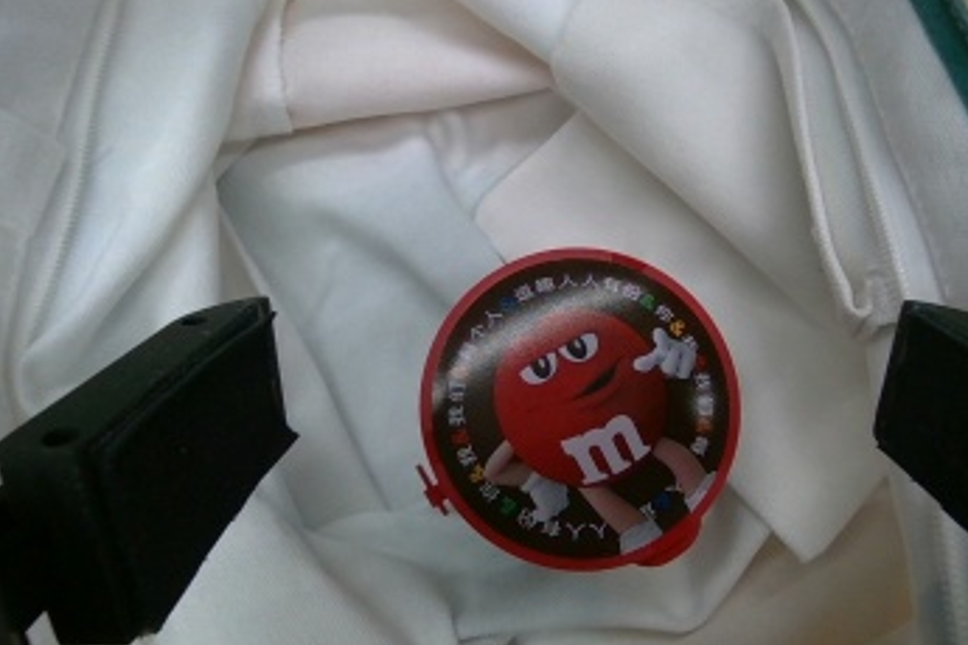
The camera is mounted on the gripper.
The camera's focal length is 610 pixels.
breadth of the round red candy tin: 2.5 in
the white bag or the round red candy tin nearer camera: the round red candy tin
